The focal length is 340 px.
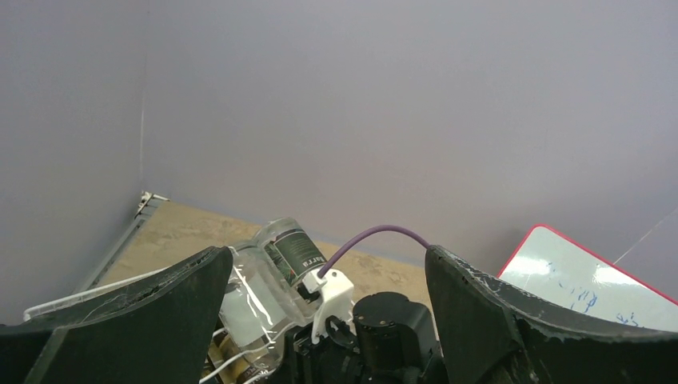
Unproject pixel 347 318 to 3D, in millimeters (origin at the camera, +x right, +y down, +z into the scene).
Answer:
(4, 140, 393)

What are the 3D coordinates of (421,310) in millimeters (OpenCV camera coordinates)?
(68, 101, 299)

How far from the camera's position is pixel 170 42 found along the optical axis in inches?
23.80

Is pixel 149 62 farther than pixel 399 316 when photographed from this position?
Yes

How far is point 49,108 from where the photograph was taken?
1.374 feet

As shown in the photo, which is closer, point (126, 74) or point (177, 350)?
point (177, 350)

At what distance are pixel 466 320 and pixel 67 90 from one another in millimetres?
551

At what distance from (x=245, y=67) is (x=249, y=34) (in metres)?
0.058

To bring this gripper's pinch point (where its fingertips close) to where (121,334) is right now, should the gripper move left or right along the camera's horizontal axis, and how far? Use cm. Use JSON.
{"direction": "left", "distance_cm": 4.2}

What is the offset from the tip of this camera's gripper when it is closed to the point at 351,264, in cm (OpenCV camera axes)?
(2.5, 14.0, 67.6)

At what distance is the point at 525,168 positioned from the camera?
2.441ft

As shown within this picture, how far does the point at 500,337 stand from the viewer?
8.0cm

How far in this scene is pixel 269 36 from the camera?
59.9 centimetres

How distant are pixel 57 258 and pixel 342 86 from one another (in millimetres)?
550

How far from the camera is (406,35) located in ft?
1.957

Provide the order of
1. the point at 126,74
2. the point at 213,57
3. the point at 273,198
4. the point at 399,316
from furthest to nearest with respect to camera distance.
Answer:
the point at 273,198 > the point at 213,57 > the point at 126,74 > the point at 399,316

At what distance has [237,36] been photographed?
1.967ft

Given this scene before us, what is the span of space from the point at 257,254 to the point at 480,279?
1.511 ft

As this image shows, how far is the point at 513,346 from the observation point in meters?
0.073

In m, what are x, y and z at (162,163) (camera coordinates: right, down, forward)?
(-0.395, -0.069, 0.743)

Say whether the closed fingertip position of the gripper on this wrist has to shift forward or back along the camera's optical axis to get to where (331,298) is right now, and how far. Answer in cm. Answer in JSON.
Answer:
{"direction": "forward", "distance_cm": 21.7}

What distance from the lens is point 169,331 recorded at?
3.82 inches

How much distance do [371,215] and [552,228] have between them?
1.478ft

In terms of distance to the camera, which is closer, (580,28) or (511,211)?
(580,28)

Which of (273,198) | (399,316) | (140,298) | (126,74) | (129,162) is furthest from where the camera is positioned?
(273,198)

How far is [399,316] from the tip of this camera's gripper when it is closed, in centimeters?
17.6

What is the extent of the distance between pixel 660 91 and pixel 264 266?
2.612 ft
